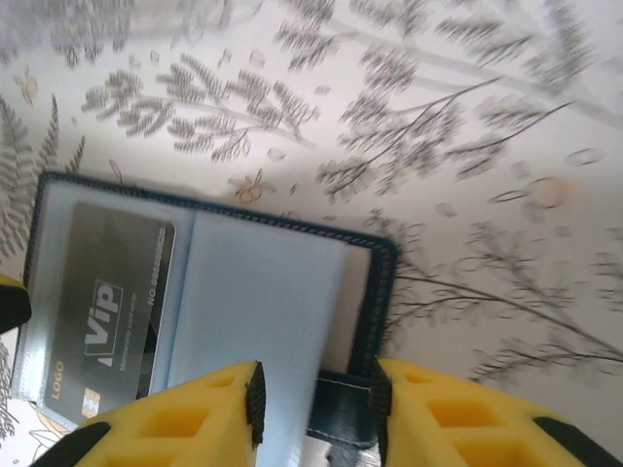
> How far from the camera would you say the credit card near (102,305) is?
1. 0.232 m
2. 0.057 m
3. 0.146 m
4. 0.091 m
3
> Find the difference in distance from the camera, point (38,419) versus point (327,84).
1. 0.041 m
2. 0.012 m
3. 0.074 m
4. 0.022 m
1
> Depth estimate for the card holder near (384,292), please.
1. 0.122 m
2. 0.192 m
1
